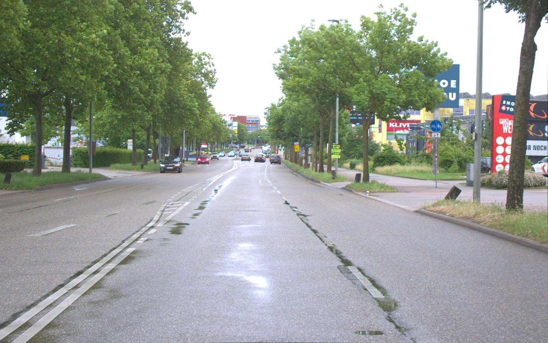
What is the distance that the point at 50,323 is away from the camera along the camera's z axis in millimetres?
8854

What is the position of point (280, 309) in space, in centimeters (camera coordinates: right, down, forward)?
(8, 140, 973)

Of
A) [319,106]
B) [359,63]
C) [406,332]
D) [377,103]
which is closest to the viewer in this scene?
[406,332]

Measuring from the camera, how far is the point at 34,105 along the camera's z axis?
2215 inches

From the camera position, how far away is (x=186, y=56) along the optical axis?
58743 millimetres

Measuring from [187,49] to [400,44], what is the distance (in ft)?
60.4

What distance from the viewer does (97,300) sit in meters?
10.3

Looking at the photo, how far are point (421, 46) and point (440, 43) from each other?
1.05m

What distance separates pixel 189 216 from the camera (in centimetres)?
2383

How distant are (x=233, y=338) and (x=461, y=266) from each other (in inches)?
244

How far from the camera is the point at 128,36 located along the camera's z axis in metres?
48.2

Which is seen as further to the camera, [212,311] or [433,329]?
[212,311]

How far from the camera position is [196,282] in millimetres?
11879

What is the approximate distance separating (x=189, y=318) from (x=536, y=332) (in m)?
3.14

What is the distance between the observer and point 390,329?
8.70m

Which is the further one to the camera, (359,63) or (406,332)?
(359,63)

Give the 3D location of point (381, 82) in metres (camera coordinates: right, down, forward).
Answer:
(4.85, -3.77, 43.28)

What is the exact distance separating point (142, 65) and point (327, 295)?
135 ft

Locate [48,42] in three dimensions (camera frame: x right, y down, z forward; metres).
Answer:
(-9.39, -5.24, 41.06)

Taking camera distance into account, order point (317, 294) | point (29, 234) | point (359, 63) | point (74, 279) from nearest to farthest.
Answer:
point (317, 294) < point (74, 279) < point (29, 234) < point (359, 63)

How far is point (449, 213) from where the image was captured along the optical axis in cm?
2436

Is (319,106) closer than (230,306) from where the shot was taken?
No

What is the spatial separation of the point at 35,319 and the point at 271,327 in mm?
2187
